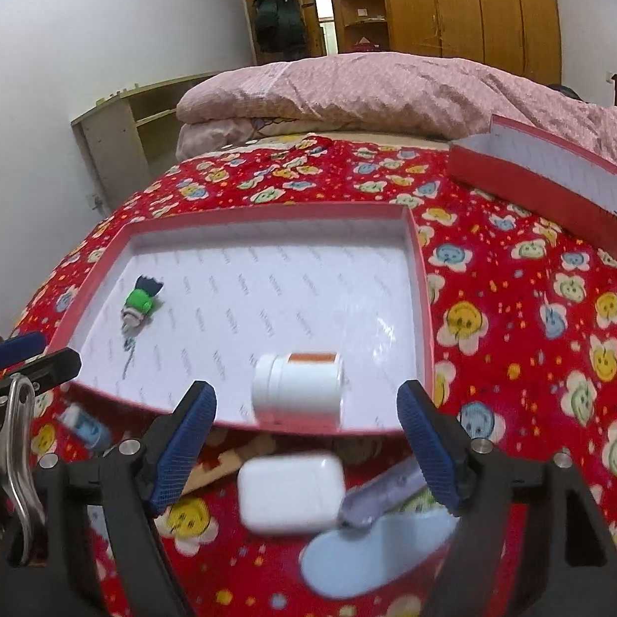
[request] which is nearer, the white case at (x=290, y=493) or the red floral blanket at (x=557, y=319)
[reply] The white case.
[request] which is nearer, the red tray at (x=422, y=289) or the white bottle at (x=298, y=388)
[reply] The white bottle.
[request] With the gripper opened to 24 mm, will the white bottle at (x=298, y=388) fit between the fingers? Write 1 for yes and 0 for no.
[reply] 0
